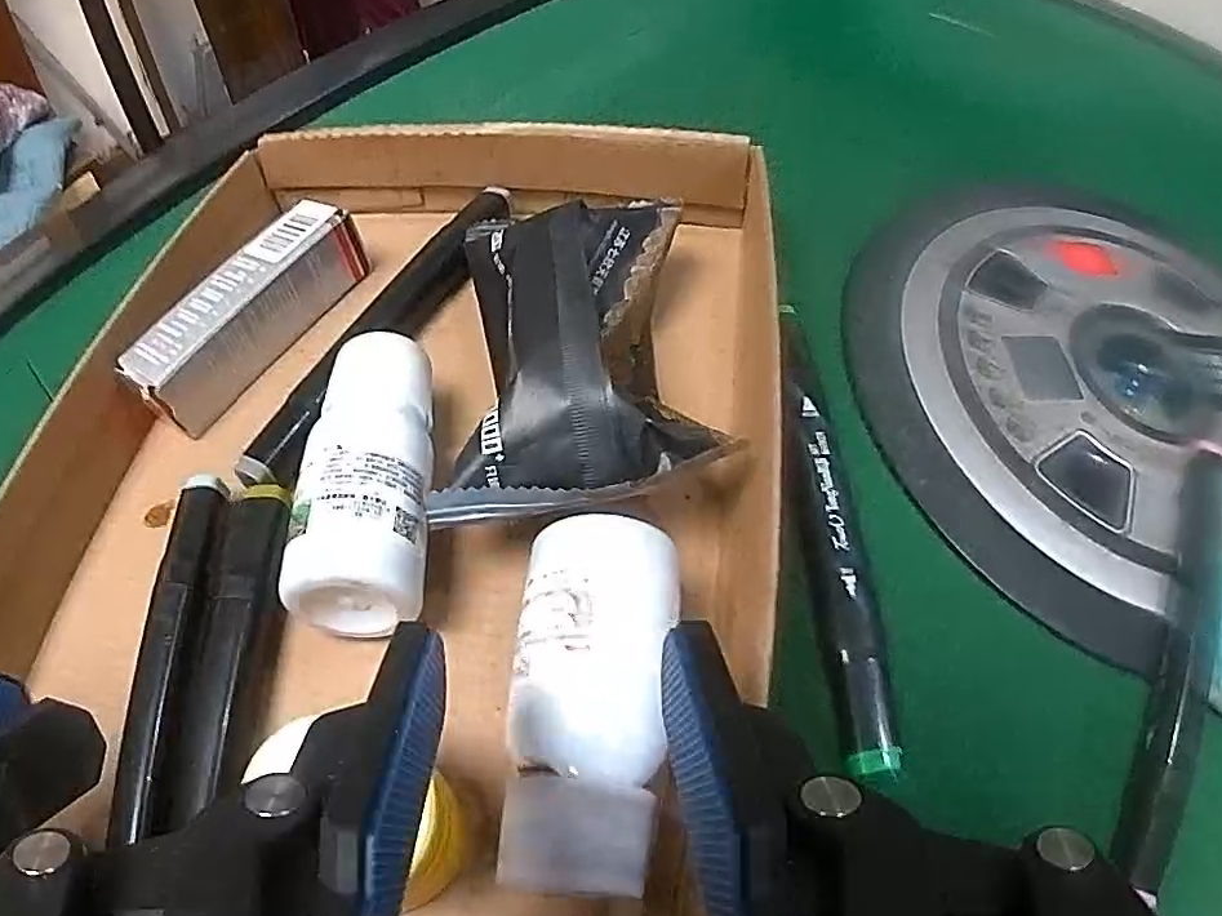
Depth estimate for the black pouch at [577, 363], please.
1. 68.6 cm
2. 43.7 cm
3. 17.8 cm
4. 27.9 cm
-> 3
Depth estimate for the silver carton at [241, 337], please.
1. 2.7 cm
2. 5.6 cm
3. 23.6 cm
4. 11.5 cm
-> 3
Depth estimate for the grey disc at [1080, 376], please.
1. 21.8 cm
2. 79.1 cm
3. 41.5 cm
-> 1
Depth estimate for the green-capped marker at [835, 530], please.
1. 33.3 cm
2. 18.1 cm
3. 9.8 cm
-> 2
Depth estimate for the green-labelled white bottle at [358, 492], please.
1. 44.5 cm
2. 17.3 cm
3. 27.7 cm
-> 2
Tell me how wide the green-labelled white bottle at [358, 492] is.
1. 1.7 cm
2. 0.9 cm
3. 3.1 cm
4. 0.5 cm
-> 3
